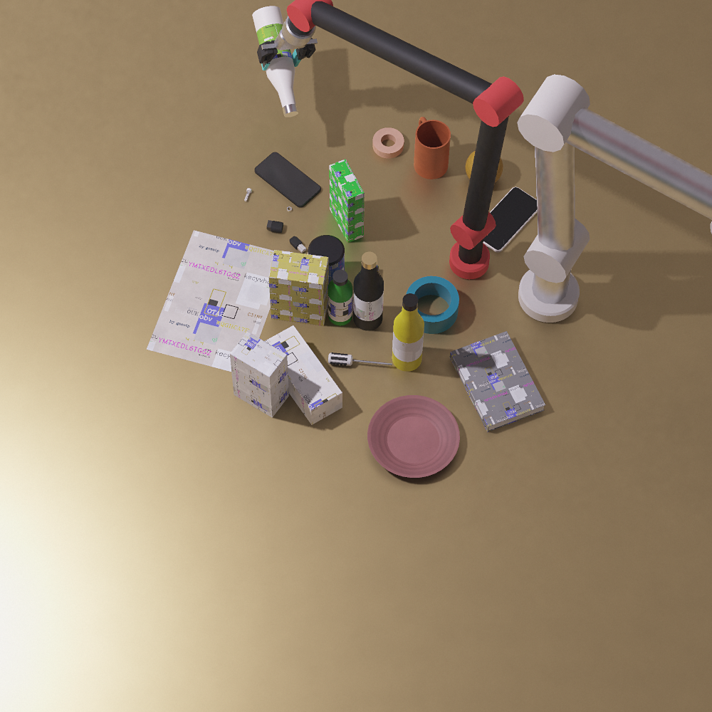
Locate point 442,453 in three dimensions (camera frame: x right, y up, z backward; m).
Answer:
(0.169, -0.192, -3.889)

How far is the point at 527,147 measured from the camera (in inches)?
167.49

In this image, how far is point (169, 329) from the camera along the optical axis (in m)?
4.032

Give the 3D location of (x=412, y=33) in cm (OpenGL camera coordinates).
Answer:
(12.5, 71.3, -440.0)

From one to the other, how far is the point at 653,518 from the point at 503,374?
1.359 ft

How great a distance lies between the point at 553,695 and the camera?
3662mm

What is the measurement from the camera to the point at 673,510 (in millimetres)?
3844

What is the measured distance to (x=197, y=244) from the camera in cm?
413.0

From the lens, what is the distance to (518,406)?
3925 millimetres

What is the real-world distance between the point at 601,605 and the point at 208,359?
924 mm

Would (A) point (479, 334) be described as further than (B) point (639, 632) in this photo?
Yes

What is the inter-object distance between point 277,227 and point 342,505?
2.108ft

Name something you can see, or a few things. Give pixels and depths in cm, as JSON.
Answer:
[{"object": "book", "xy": [497, 381], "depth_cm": 395.2}]

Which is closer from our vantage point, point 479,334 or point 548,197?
point 548,197

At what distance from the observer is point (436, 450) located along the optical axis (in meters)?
3.899

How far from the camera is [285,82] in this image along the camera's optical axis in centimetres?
410.6

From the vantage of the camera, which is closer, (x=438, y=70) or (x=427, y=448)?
(x=438, y=70)

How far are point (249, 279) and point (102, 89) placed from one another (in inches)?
23.01
